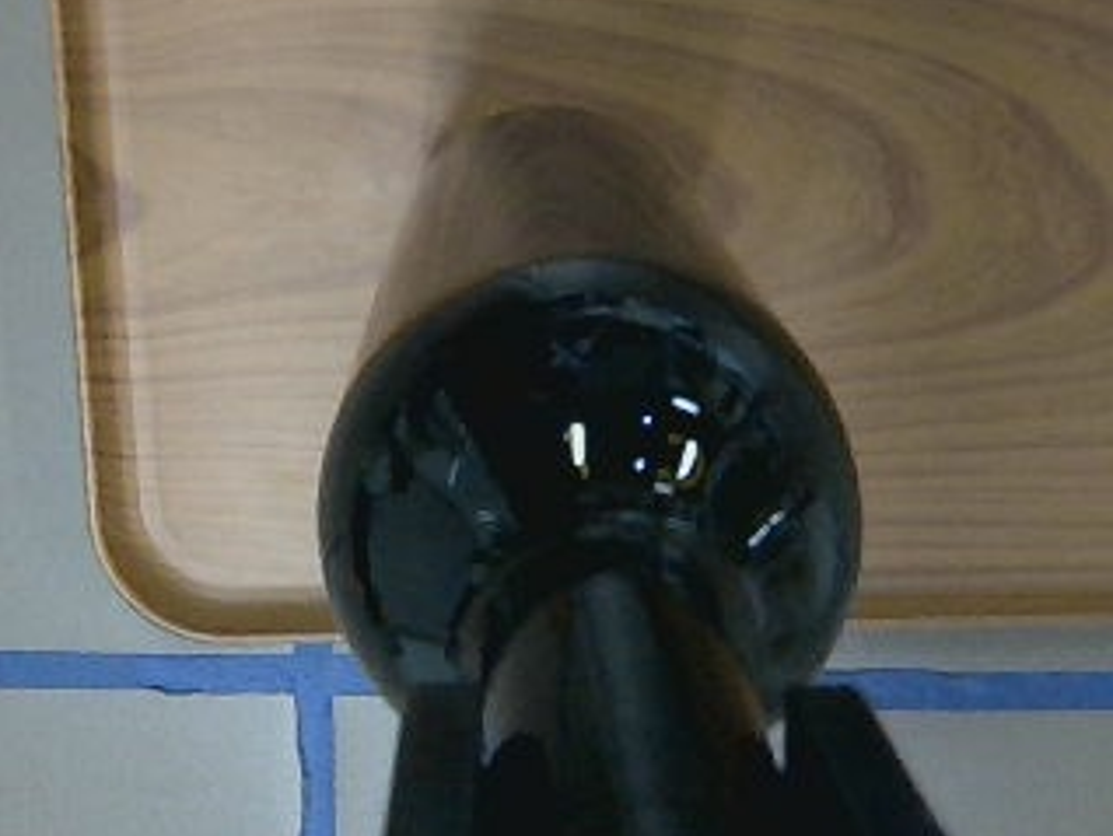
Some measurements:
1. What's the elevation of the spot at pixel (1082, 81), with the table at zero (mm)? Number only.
0
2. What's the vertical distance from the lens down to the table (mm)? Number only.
389
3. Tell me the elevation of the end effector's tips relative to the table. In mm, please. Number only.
237
